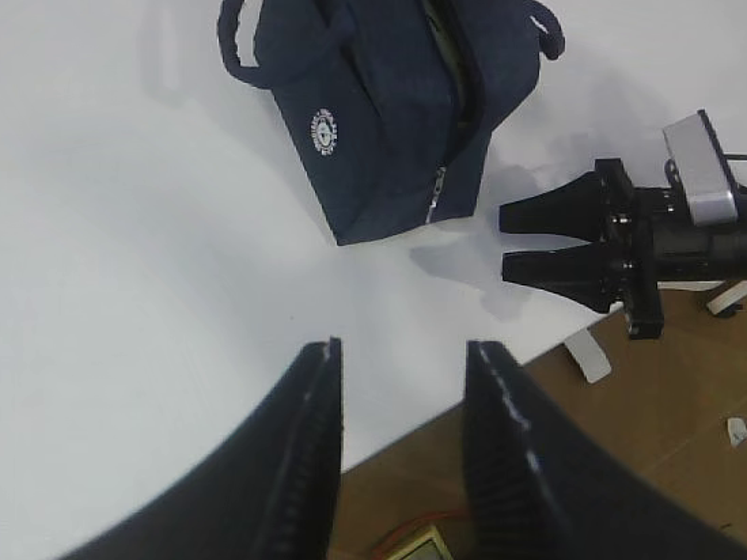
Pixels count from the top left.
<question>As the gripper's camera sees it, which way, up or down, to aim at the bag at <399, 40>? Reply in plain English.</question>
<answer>That's a move up.</answer>
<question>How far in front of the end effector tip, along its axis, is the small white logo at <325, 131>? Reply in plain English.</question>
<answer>37.7 cm ahead.</answer>
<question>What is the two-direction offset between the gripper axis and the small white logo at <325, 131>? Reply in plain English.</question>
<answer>Go 5.4 cm to the left and 4.2 cm down.</answer>
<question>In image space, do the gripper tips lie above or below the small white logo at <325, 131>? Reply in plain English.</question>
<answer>The gripper tips appear below the small white logo at <325, 131> in the image.</answer>
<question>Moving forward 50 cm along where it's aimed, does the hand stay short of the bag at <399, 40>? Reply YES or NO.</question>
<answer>NO</answer>
